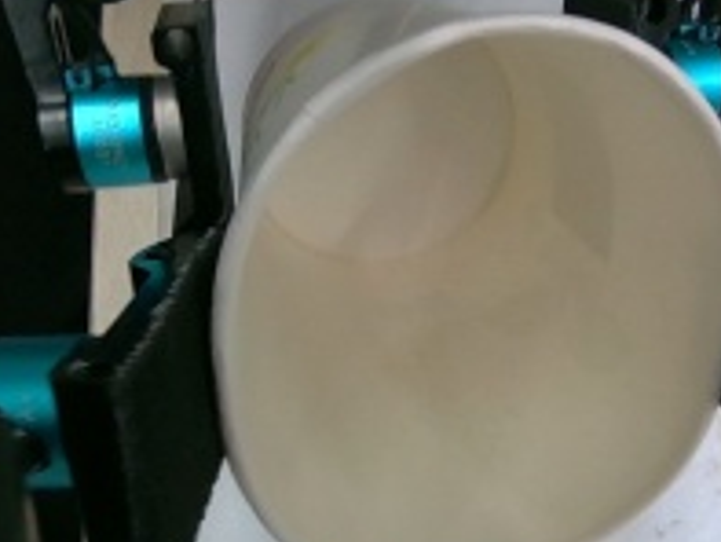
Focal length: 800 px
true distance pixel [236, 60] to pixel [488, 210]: 9cm.
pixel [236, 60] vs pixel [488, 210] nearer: Pixel [488, 210].
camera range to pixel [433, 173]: 16cm.
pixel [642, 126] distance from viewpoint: 10cm.
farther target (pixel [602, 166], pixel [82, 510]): Pixel [602, 166].
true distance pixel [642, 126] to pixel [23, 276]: 25cm.
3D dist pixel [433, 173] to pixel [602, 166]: 4cm.
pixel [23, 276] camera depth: 30cm.
